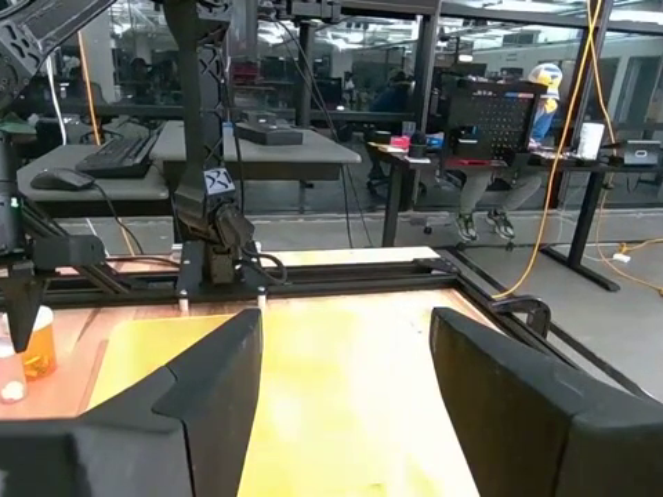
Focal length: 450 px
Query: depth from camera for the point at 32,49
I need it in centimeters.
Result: Around 36.9 cm.
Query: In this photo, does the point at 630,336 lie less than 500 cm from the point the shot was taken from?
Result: Yes.
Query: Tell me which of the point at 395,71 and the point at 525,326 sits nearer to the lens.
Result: The point at 525,326.
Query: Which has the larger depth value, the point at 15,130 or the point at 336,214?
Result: The point at 336,214.
